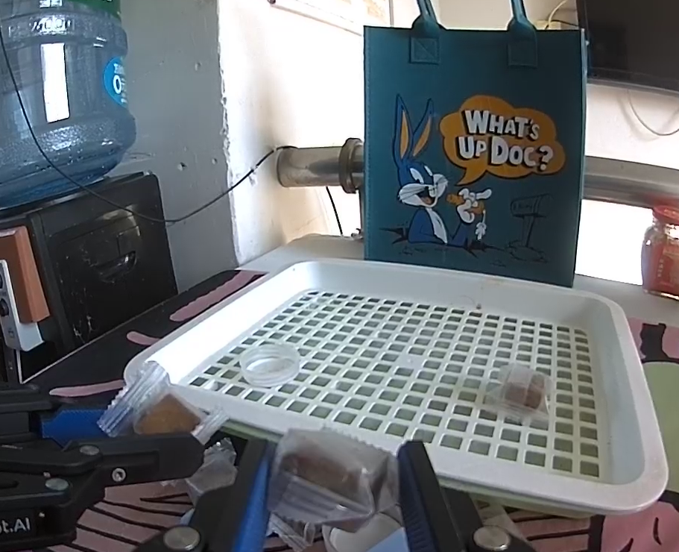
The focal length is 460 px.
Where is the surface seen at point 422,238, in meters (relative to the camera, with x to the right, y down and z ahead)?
(0.099, -0.046, 0.541)

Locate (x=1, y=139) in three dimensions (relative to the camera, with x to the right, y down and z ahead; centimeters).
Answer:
(-36.9, -16.4, 38.8)

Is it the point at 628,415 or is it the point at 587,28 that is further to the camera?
the point at 587,28

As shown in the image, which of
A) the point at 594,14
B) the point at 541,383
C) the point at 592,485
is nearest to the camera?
the point at 592,485

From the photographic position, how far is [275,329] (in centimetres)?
37.4

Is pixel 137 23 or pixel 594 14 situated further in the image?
pixel 594 14

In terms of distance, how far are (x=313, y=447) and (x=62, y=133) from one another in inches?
18.90

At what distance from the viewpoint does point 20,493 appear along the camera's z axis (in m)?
0.090

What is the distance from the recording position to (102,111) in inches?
18.44

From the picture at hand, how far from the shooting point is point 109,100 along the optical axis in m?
0.479

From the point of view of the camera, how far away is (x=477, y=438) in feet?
0.763

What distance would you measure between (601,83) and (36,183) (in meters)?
1.553

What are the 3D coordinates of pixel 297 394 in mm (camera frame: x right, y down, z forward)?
(-27, 75, 282)

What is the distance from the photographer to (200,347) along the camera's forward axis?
1.073ft

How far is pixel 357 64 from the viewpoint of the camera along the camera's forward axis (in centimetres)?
89.5

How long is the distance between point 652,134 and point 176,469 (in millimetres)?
1688

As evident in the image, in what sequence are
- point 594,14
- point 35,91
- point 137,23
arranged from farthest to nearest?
1. point 594,14
2. point 137,23
3. point 35,91

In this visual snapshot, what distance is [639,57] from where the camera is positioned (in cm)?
113.3

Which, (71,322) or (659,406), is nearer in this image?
(659,406)

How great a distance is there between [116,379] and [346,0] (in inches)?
32.98

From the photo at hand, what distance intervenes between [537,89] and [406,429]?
0.391 metres

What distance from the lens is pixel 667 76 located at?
1.107 meters

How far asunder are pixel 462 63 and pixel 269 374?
40.1 cm
